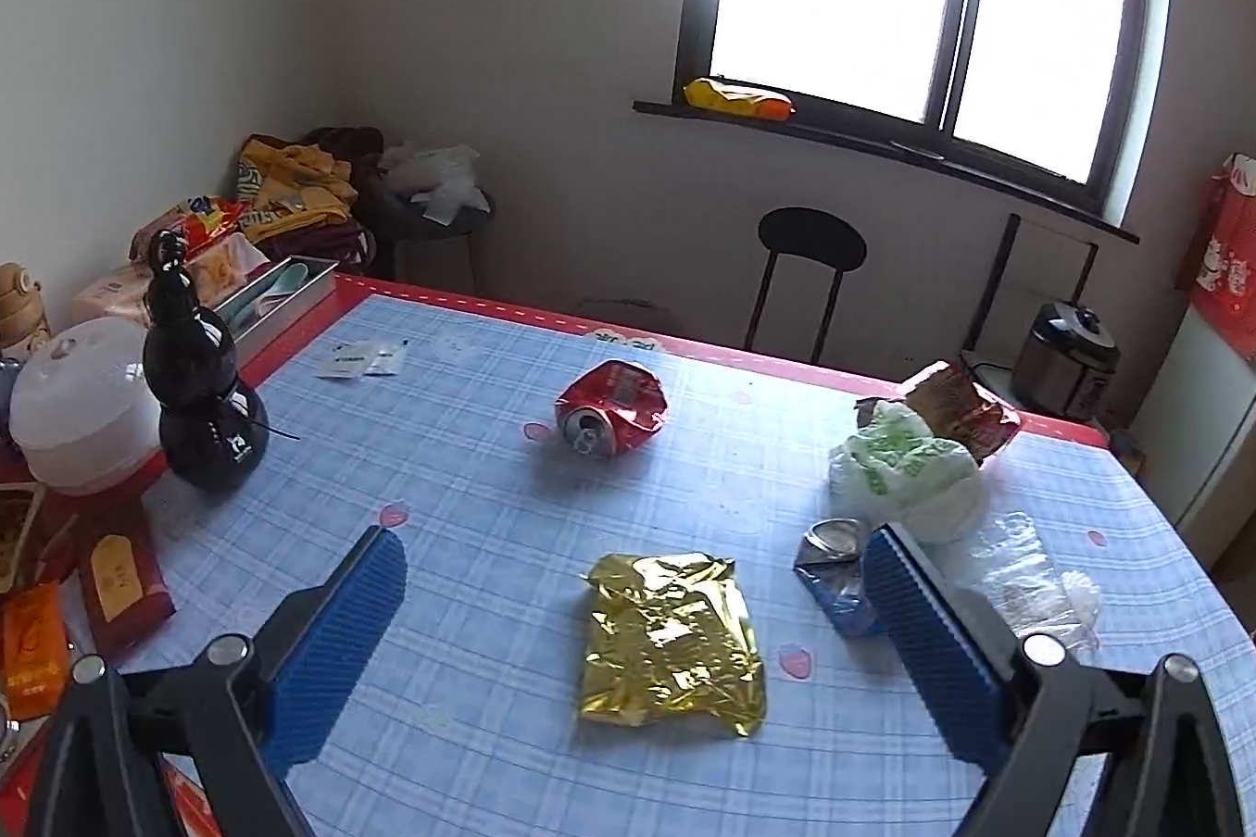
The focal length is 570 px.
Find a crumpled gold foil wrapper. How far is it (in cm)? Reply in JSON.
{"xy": [670, 646], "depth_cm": 32.8}
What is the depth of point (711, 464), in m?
0.515
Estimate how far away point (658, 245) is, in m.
1.387
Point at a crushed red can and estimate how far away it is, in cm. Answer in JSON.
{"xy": [610, 410], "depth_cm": 47.7}
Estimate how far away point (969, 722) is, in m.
0.062
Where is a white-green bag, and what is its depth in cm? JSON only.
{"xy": [903, 472], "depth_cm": 40.2}
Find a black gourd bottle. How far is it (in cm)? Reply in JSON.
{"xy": [206, 389], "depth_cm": 34.5}
